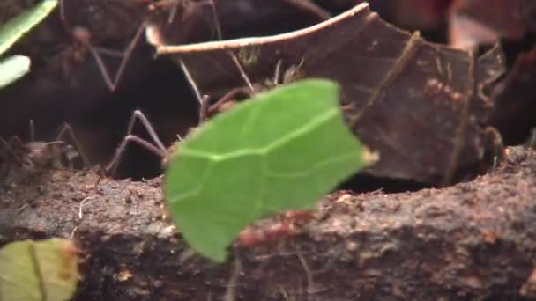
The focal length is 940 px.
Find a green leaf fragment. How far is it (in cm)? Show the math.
Location: (260, 164)
Endpoints: (174, 216), (341, 114)
Apparent span = sqrt((341 - 174)^2 + (216 - 114)^2) = 196 px
Physical span ≈ 1.5 cm
Distance from the camera = focal length * physical span / apparent span = 940 * 1.5 / 196 = 7.2 cm
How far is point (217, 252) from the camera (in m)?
0.078
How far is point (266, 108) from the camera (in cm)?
7.0
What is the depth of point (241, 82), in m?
0.098
